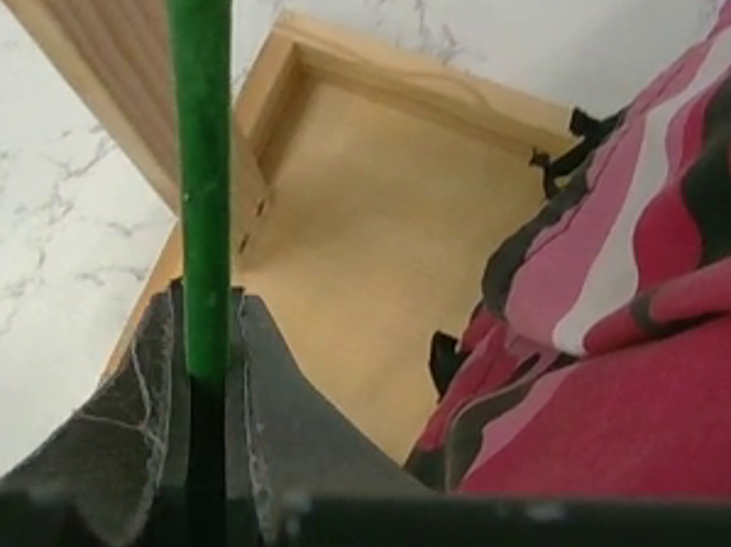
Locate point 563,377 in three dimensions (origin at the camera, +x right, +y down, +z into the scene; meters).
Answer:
(0.053, 0.028, 0.274)

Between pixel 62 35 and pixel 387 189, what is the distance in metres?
0.325

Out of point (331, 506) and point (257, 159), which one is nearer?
point (331, 506)

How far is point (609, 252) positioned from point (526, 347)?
1.73 inches

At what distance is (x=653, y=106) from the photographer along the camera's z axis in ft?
1.158

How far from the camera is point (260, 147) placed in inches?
21.27

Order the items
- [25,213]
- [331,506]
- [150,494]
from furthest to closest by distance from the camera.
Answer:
1. [25,213]
2. [150,494]
3. [331,506]

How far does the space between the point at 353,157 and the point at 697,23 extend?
213 mm

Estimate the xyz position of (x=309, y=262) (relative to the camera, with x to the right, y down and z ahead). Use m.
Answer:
(-0.032, -0.007, 0.543)

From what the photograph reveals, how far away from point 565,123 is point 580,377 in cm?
27.0

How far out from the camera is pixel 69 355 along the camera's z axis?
0.541 metres

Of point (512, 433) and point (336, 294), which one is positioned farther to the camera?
point (336, 294)

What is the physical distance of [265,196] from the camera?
52.5 cm

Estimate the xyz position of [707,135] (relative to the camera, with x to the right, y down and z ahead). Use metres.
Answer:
(0.094, -0.039, 0.278)

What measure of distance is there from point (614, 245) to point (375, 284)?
0.761 ft

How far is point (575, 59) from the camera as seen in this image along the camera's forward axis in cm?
56.8

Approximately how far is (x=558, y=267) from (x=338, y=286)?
21.5 cm

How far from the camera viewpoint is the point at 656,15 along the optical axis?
57.2 cm

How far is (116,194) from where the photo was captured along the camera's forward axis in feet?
1.834

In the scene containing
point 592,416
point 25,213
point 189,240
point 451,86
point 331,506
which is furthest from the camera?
point 25,213

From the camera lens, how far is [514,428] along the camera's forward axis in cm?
27.7

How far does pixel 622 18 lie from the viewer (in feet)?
1.876
